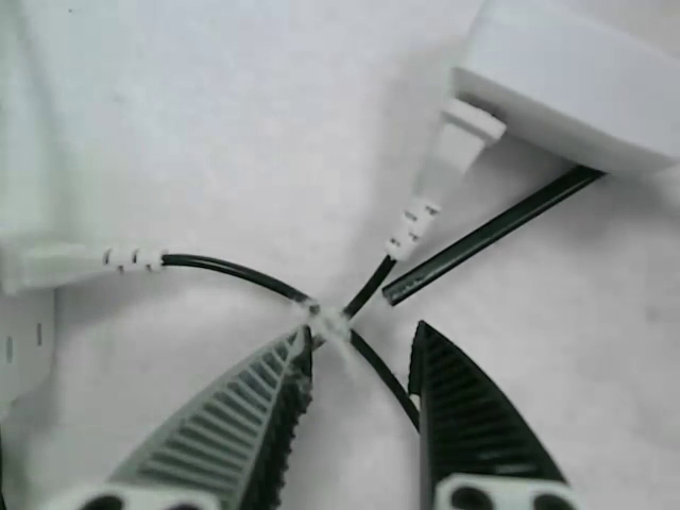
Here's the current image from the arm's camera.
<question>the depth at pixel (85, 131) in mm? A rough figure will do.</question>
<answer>About 154 mm</answer>
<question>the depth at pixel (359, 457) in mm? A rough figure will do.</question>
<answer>About 148 mm</answer>
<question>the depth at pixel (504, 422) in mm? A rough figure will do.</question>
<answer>About 94 mm</answer>
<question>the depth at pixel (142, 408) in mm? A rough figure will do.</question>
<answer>About 156 mm</answer>
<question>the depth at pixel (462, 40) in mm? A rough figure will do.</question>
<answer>About 137 mm</answer>
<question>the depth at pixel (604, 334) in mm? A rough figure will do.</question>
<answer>About 137 mm</answer>
